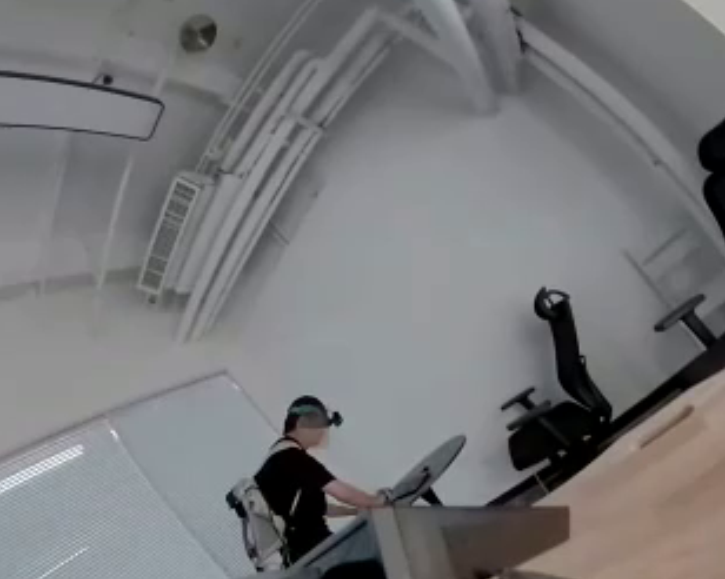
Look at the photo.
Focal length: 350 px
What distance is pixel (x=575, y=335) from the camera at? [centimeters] around 158.8 centimeters
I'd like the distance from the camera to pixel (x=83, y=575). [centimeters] around 126.6 centimeters
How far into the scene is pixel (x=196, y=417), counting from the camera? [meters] around 2.479 meters
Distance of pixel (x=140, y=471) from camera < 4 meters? yes
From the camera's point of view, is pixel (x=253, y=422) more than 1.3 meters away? yes
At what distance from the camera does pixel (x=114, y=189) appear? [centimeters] around 240.4 centimeters
